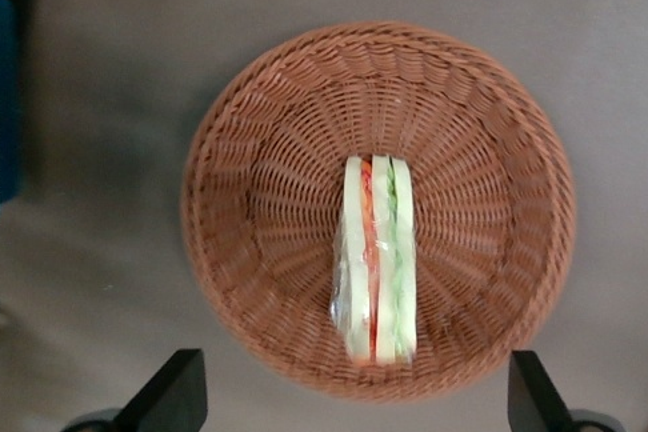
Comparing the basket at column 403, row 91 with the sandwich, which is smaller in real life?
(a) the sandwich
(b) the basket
a
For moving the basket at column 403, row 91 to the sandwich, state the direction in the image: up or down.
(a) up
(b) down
b
